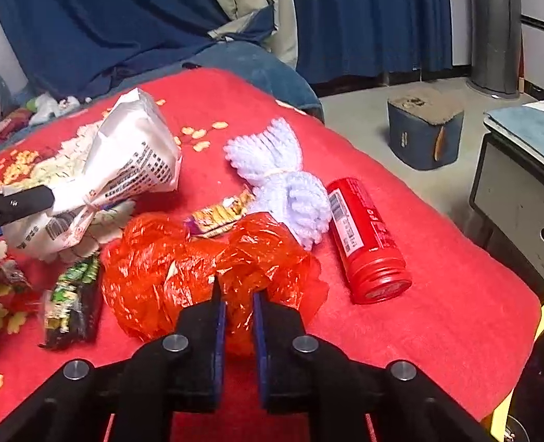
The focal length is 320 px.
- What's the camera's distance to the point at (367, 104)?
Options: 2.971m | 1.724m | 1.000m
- 1.724m
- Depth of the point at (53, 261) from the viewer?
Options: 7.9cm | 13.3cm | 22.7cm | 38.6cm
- 22.7cm
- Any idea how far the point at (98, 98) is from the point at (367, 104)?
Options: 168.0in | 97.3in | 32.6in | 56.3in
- 56.3in
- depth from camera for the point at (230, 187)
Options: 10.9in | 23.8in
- 10.9in
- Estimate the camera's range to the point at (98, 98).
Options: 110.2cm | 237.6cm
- 110.2cm
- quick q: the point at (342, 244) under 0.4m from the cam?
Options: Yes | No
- Yes
